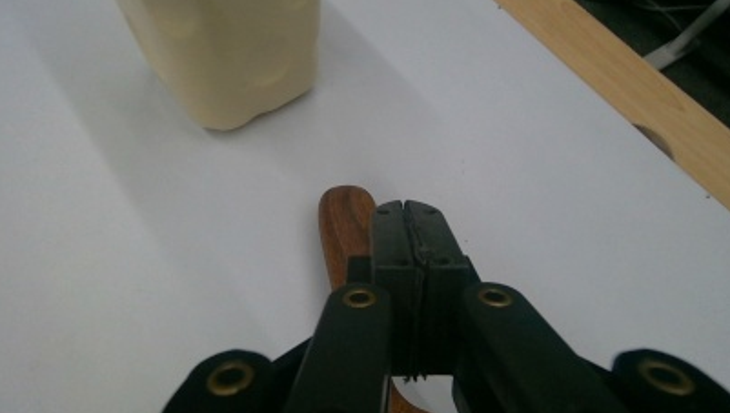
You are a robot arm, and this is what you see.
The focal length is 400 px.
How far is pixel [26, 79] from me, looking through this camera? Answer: 0.228 m
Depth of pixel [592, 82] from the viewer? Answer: 0.311 m
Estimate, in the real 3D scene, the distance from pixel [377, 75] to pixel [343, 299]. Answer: 0.220 m
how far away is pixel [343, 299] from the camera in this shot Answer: 0.070 m
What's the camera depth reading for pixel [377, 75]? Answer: 0.264 m
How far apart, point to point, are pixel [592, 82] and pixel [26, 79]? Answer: 0.385 m
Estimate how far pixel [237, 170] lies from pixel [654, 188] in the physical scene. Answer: 0.262 m
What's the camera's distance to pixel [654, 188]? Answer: 0.254 m
